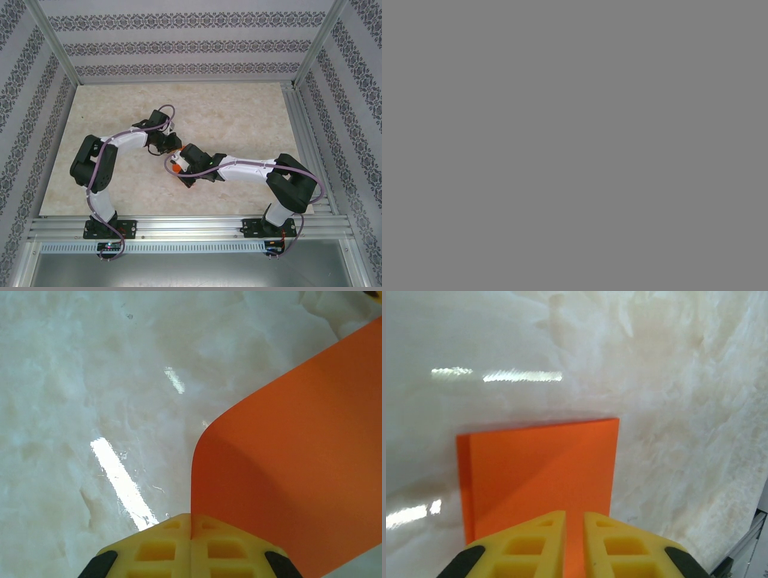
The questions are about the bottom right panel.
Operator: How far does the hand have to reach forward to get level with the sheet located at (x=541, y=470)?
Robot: 3.2 cm
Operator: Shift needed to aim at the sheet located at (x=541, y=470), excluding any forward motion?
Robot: 1.7 cm left; 0.3 cm up
